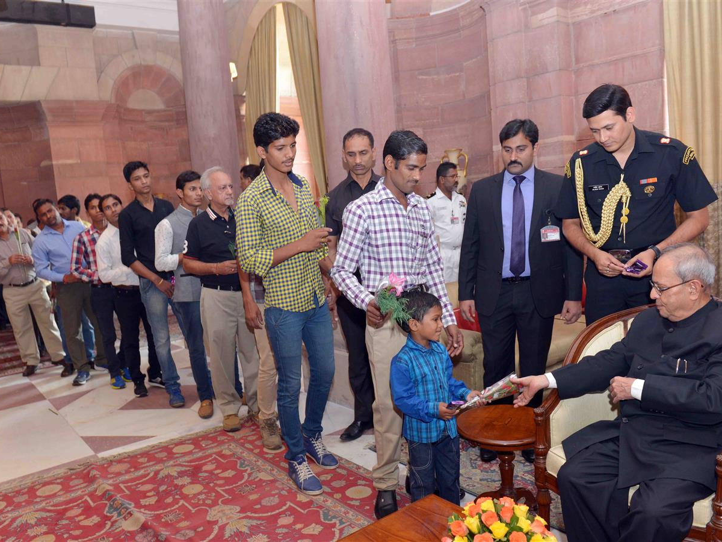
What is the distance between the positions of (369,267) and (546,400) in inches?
38.4

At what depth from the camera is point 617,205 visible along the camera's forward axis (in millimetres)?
2944

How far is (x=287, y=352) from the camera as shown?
326 centimetres

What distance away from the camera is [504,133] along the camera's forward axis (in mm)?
3283

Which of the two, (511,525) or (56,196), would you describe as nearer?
(511,525)

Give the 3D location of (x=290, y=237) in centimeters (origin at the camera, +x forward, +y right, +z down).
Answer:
(326, -37, -17)

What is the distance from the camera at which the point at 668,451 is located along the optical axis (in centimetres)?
223

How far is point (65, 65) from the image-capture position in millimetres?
10155

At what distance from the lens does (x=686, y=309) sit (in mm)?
2285

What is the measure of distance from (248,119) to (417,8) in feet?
13.6

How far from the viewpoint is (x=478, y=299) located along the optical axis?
349 cm

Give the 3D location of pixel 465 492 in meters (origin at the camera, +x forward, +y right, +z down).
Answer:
(3.21, 0.54, 1.14)

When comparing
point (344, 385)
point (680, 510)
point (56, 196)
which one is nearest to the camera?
point (680, 510)

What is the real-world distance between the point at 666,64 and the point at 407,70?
138 inches

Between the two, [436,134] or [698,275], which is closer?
[698,275]

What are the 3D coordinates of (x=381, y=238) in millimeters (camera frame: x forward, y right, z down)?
(2858, 92, -150)

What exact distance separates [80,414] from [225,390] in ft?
5.10

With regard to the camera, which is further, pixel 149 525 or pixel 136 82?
pixel 136 82

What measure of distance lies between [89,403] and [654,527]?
4.74 meters

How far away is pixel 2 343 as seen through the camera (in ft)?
27.9

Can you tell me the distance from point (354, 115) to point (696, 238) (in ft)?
10.1

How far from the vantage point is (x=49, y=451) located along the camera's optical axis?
441cm

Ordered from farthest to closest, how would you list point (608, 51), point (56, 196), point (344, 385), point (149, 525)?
point (56, 196) → point (608, 51) → point (344, 385) → point (149, 525)
